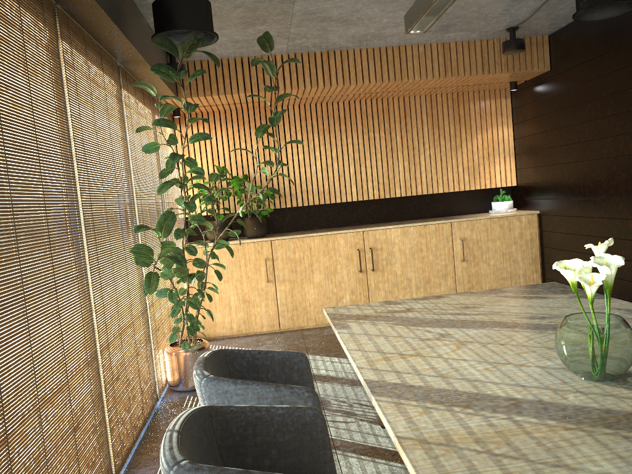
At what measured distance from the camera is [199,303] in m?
5.13

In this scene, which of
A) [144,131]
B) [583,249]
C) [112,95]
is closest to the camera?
[112,95]

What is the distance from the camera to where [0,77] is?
2516mm

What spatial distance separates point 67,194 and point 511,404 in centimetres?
263

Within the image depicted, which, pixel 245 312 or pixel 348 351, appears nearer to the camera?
pixel 348 351

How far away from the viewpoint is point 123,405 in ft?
12.8

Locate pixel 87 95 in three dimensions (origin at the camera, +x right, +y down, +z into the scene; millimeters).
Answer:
(-1583, -981, 3790)

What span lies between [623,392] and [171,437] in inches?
65.6

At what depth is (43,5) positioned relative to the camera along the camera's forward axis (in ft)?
10.3

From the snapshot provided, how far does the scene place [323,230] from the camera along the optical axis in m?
7.72

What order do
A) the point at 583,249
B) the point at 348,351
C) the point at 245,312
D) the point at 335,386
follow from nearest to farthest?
the point at 348,351 < the point at 335,386 < the point at 583,249 < the point at 245,312

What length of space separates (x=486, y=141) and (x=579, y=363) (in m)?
6.39

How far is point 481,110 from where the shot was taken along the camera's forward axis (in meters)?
8.00

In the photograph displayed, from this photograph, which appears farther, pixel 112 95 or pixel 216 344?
pixel 216 344

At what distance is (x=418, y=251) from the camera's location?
24.4 feet

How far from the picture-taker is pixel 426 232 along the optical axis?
292 inches

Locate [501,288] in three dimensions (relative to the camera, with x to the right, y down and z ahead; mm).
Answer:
(1412, 392, 4168)

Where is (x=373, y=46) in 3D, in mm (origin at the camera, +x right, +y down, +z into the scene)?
(691, -2304, 6624)

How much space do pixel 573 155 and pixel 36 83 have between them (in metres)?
5.89

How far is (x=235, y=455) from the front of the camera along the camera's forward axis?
2333 mm

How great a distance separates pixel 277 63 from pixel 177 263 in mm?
3253

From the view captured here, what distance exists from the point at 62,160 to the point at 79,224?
1.35 ft

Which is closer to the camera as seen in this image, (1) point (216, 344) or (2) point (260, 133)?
(2) point (260, 133)
